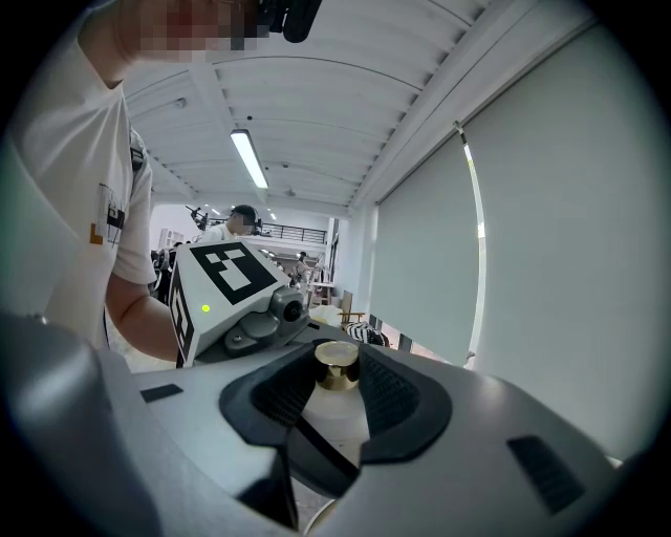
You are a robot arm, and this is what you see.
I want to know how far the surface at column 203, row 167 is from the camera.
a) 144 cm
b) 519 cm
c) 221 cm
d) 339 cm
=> c
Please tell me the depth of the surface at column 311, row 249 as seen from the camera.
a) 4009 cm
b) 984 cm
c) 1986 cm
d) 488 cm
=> d
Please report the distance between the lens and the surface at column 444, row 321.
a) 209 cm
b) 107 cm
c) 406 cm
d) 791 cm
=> b
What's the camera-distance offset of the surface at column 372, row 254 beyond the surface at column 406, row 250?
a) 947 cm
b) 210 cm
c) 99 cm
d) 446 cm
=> c
